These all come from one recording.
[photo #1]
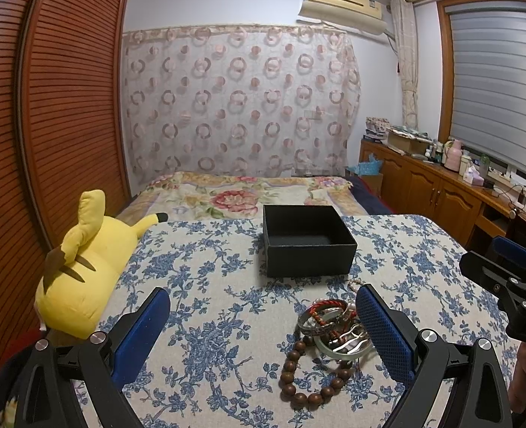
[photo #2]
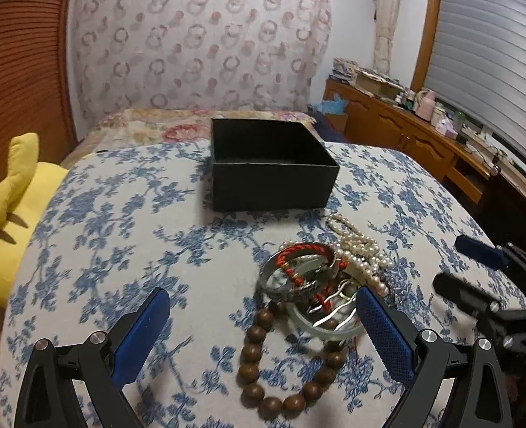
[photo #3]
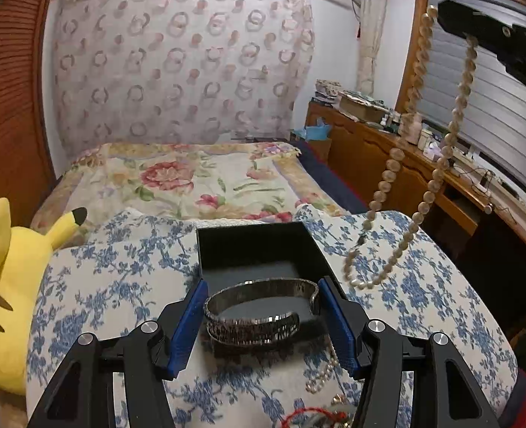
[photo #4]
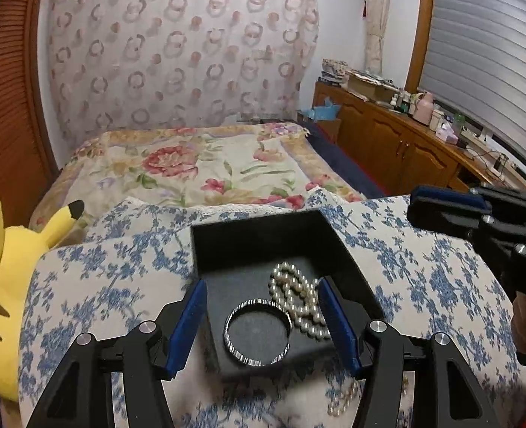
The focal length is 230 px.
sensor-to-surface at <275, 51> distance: 5.3 feet
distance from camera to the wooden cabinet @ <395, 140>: 4.3 feet
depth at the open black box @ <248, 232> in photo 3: 0.9 feet
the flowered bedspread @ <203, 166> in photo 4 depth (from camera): 3.1 feet
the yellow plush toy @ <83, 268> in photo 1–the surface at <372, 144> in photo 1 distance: 7.8 feet
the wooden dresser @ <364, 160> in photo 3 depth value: 5.2 feet
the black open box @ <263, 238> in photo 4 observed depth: 0.7 feet
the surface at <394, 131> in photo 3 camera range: 5.2 feet
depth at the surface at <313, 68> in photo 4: 6.1 feet
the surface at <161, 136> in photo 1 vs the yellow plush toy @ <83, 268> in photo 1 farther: The surface at <161, 136> in photo 1
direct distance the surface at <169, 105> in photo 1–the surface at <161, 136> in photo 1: 1.0 feet
